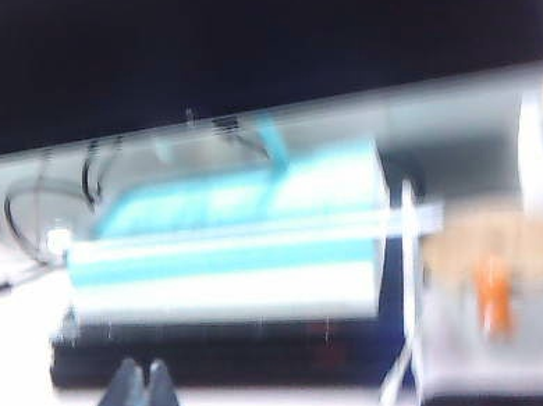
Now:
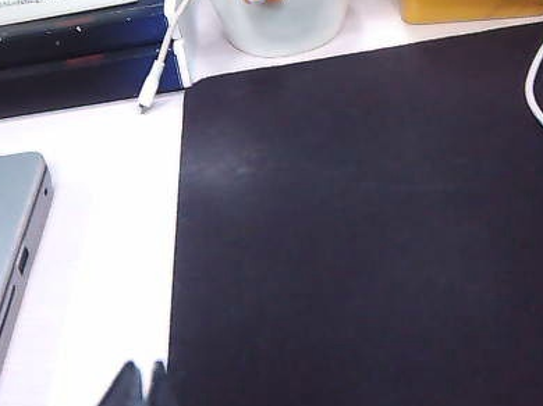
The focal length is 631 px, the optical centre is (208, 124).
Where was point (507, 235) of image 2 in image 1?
out of view
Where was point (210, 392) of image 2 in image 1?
out of view
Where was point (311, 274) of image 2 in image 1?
out of view
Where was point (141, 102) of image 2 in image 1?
out of view
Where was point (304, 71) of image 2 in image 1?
out of view
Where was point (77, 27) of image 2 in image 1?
[325, 334]
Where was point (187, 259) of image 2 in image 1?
out of view
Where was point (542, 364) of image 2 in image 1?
out of view
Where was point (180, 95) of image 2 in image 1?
out of view
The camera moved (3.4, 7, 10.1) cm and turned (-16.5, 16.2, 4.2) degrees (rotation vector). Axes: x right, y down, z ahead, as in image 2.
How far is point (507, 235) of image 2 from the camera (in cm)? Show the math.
Match in image 1: out of view, so can't triangulate
Depth ≈ 25.2 cm
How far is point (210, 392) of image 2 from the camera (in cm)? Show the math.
Match in image 1: out of view, so can't triangulate
Depth ≈ 22.3 cm
